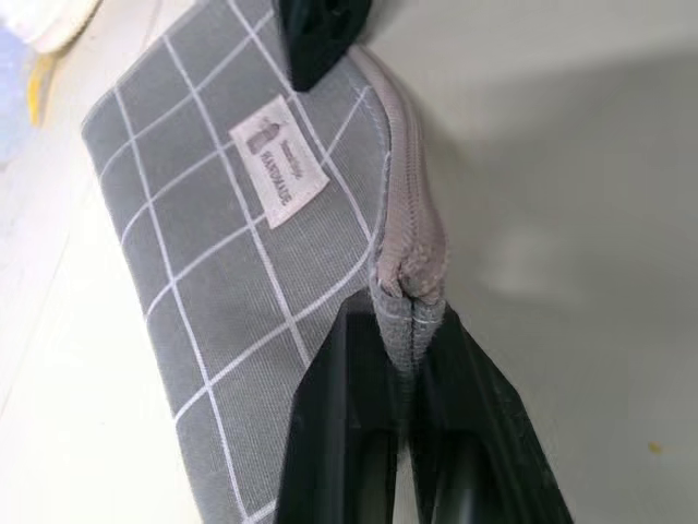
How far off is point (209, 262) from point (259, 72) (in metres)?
0.079

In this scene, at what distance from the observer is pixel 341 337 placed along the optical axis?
0.069 meters

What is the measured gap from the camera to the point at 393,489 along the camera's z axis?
64 mm

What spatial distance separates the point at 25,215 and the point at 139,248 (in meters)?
0.282

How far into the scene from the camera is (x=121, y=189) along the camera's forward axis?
0.633ft

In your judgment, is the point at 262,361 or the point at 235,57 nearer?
the point at 262,361

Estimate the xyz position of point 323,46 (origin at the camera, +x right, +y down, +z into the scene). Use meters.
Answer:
(-0.008, -0.069, 0.135)

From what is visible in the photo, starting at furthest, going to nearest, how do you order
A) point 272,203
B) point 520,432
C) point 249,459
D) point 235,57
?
point 235,57
point 272,203
point 249,459
point 520,432

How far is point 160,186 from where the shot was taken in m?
0.178

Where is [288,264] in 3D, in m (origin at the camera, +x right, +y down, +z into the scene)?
(-0.018, 0.000, 0.128)

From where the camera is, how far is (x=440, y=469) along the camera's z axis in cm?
6.2

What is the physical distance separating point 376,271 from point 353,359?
0.56 inches

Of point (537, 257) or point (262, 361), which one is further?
point (262, 361)

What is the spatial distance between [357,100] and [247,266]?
0.204ft

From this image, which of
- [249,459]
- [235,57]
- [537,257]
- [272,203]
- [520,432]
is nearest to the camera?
[520,432]

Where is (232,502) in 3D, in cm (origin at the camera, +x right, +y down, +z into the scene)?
(-3.0, 6.2, 11.0)

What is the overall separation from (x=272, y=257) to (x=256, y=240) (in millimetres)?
11

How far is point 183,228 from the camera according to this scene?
161mm

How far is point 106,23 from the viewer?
0.358 meters

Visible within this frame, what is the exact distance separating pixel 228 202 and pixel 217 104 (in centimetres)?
5.2

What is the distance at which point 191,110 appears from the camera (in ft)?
0.608

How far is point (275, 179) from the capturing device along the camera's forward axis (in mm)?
145
